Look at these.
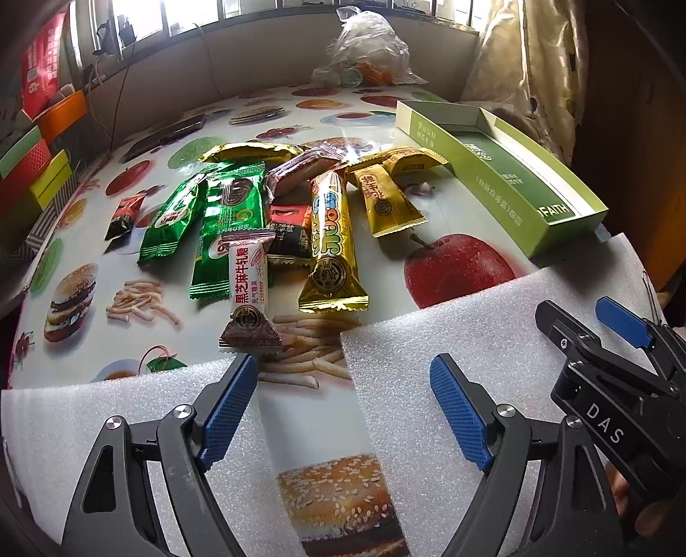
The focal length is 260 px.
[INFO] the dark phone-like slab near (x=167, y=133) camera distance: 0.329 m
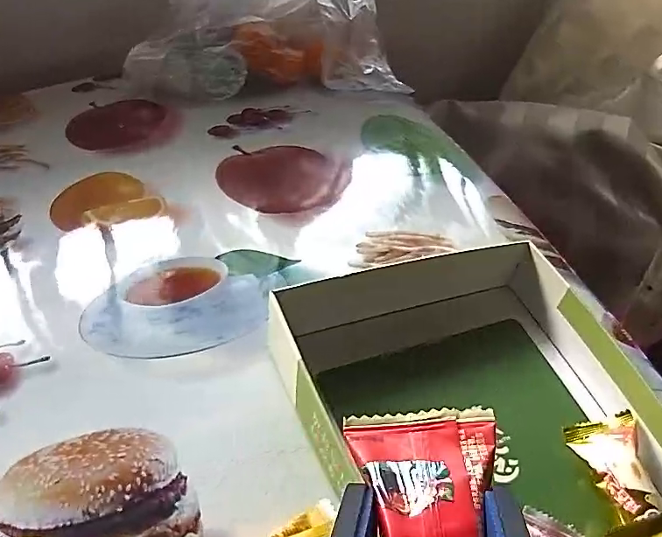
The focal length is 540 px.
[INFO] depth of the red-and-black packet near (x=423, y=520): 0.106 m
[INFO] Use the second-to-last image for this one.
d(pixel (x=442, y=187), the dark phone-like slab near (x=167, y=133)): 0.450 m
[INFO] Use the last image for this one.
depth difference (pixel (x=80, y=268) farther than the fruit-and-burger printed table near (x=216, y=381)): 0.044 m
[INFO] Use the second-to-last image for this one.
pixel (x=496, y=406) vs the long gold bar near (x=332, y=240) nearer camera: Pixel (x=496, y=406)
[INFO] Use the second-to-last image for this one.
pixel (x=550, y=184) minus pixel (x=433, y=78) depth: -0.328 m
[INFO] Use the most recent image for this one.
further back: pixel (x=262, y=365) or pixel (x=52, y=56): Pixel (x=52, y=56)
